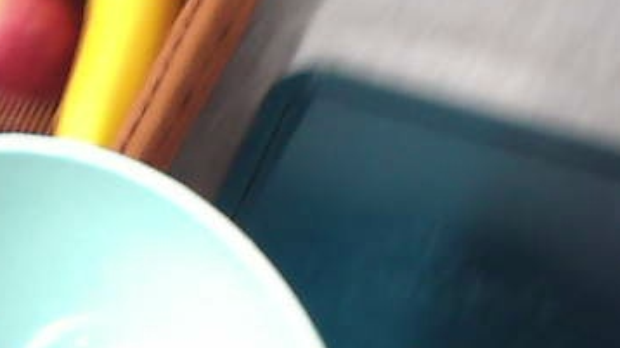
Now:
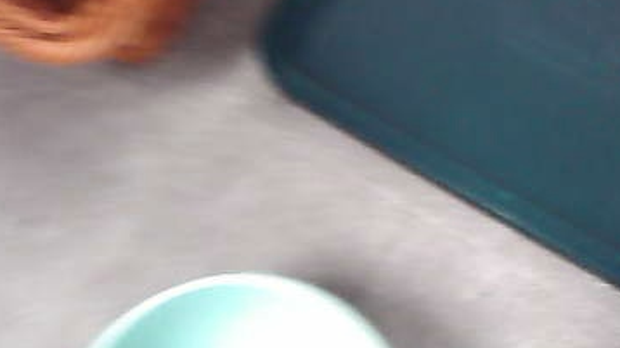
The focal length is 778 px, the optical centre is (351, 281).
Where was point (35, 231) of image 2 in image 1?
out of view
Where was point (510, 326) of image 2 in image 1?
out of view
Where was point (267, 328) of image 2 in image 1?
out of view
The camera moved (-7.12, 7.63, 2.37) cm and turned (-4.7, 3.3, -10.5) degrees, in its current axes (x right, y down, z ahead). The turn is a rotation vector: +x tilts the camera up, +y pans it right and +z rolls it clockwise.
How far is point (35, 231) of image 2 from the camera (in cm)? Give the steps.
Same point in image 1: out of view, so can't triangulate
Depth ≈ 34.0 cm
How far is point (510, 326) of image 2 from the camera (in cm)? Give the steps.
Same point in image 1: out of view, so can't triangulate
Depth ≈ 29.5 cm
